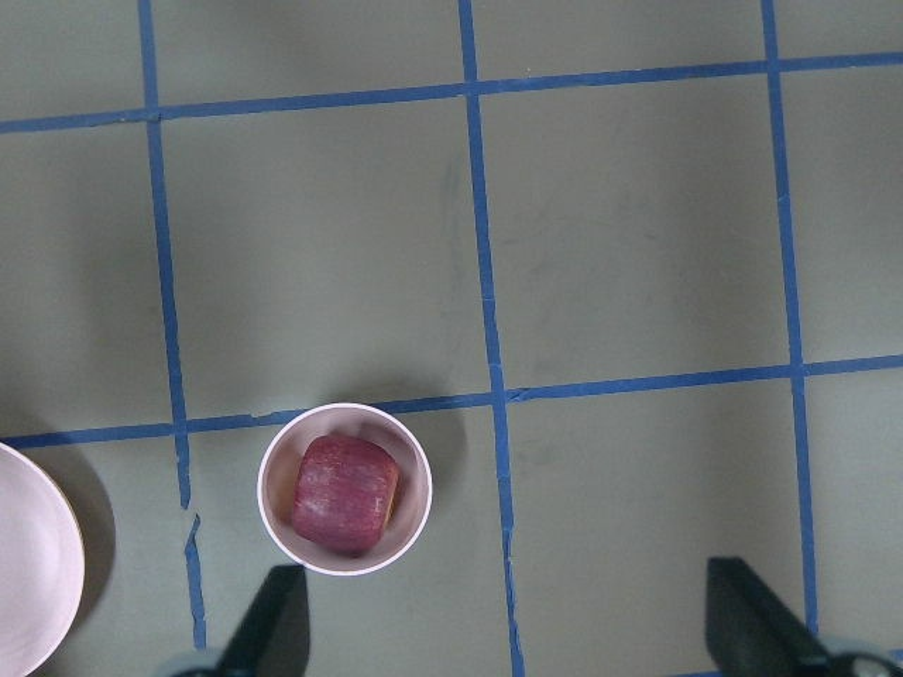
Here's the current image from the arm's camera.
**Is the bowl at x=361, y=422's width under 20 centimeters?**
Yes.

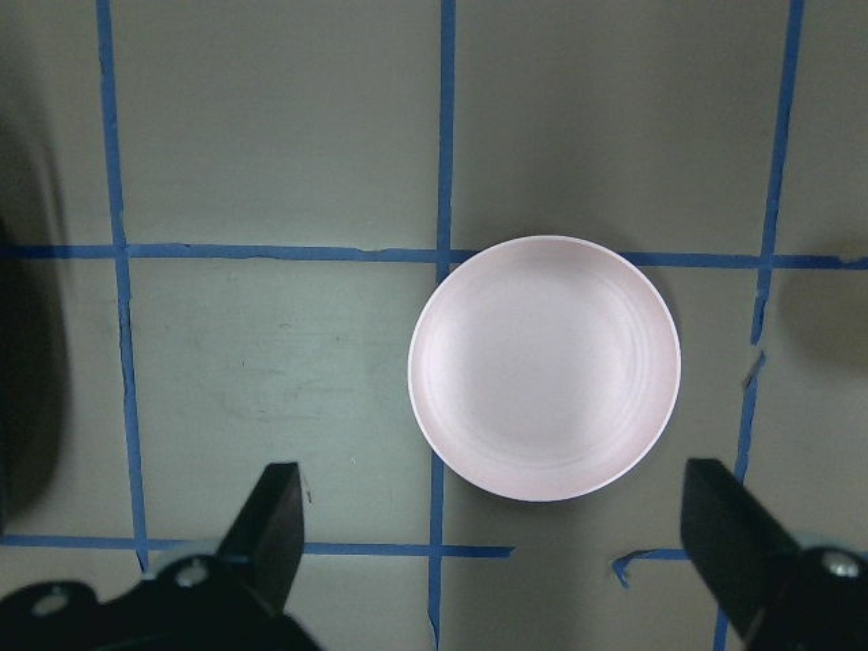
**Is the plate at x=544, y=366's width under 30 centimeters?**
Yes.

